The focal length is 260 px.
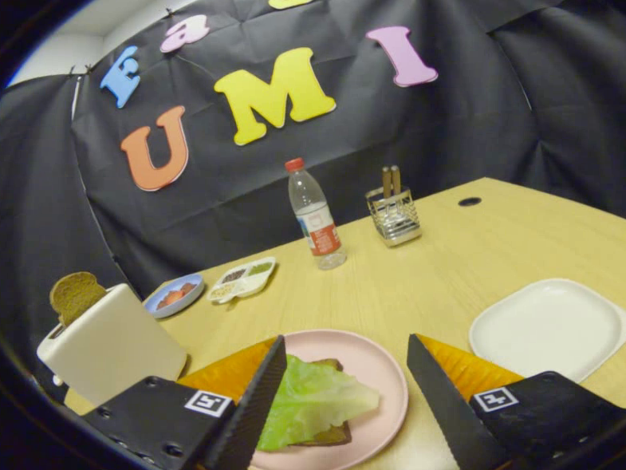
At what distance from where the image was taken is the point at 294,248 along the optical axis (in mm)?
707

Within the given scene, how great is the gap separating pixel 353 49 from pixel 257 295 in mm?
898

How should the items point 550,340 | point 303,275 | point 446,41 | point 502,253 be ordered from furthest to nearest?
point 446,41 → point 303,275 → point 502,253 → point 550,340

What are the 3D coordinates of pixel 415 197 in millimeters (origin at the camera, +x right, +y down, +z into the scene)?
(342, -144, 805)

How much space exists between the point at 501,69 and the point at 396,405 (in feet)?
3.649

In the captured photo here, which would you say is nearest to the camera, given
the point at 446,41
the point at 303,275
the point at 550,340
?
the point at 550,340

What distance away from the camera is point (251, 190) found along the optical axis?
0.826 meters

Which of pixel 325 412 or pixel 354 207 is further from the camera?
pixel 354 207

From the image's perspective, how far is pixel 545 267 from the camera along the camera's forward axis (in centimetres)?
21.0

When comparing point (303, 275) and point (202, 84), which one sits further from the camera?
point (202, 84)

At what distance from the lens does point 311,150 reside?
0.778 meters

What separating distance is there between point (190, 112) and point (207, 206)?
403 mm

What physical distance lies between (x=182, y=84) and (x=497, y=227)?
1.100 metres

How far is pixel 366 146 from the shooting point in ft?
2.490

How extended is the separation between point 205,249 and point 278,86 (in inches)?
27.30

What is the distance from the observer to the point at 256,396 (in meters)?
0.087

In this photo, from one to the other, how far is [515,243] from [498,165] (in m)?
0.623

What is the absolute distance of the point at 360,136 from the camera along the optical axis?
2.459 feet

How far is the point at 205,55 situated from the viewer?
0.663 meters

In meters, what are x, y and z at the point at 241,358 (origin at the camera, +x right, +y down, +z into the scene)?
(-0.040, 0.073, 0.116)

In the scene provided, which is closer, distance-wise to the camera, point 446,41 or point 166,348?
point 166,348

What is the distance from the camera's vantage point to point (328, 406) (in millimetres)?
160

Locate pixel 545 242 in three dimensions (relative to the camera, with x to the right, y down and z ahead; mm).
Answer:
(324, 17, 252)
